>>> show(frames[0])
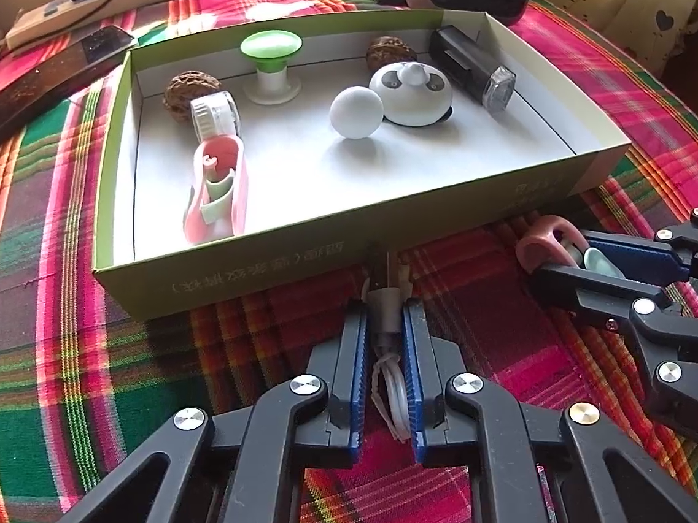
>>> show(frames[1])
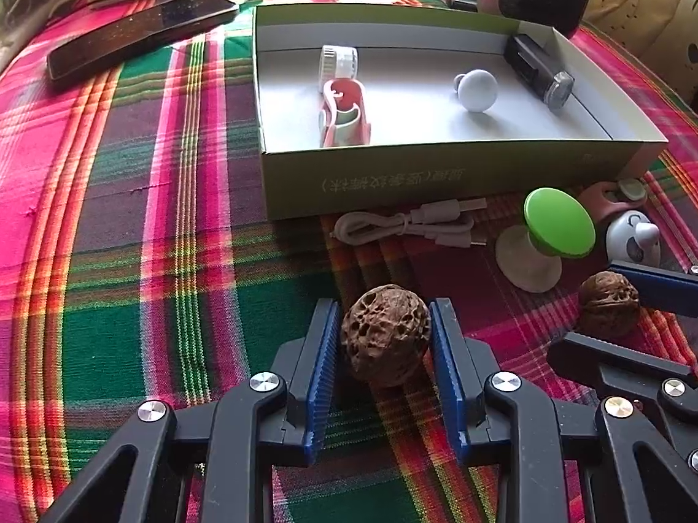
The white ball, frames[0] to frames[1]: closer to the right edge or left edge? right edge
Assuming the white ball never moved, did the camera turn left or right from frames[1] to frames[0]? right
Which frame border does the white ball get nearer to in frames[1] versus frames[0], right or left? right
